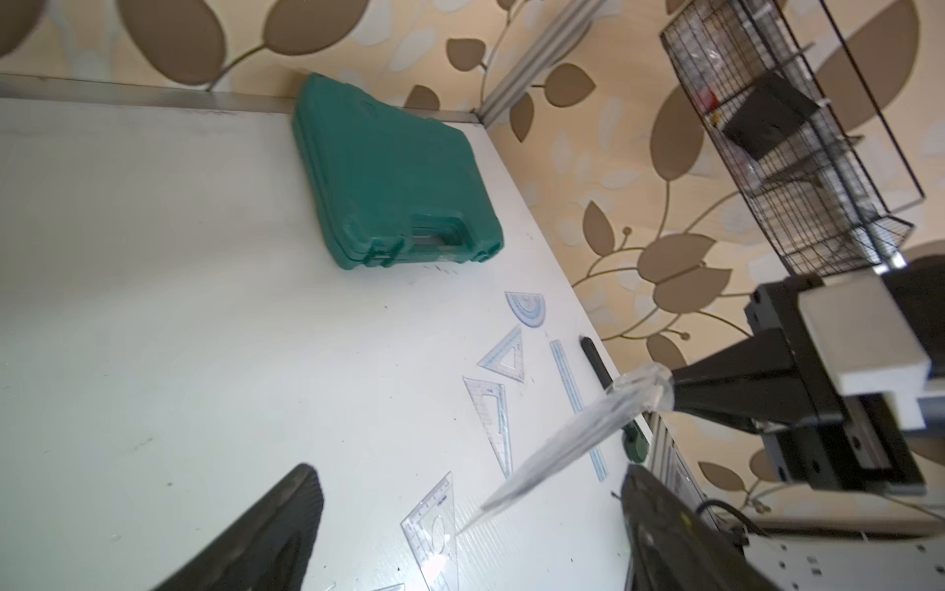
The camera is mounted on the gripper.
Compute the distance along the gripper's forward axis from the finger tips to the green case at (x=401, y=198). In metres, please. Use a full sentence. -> The forward distance from the fingertips along the gripper's axis to the green case at (x=401, y=198) is 0.300 metres.
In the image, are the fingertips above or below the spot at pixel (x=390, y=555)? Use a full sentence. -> The fingertips appear above the spot at pixel (x=390, y=555) in the image.
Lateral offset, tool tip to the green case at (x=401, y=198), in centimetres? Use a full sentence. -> The left/right displacement of the green case at (x=401, y=198) relative to the tool tip is 7.4 centimetres to the left.
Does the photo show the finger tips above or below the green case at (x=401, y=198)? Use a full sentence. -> The finger tips appear below the green case at (x=401, y=198) in the photo.
